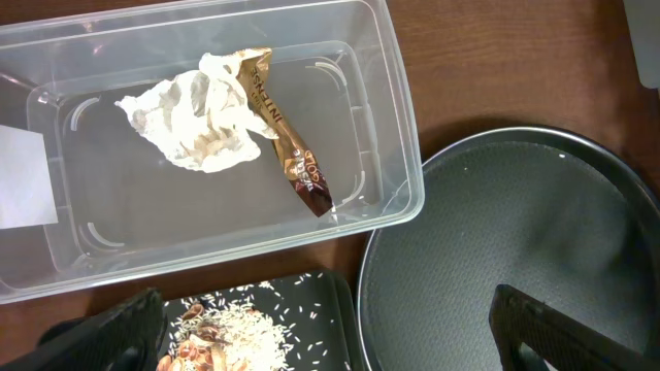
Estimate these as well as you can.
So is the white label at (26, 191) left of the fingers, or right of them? The white label at (26, 191)? left.
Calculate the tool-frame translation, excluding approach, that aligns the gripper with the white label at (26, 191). The gripper should go 249 millimetres left and 51 millimetres down.
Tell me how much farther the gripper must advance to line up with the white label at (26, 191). 170 millimetres.
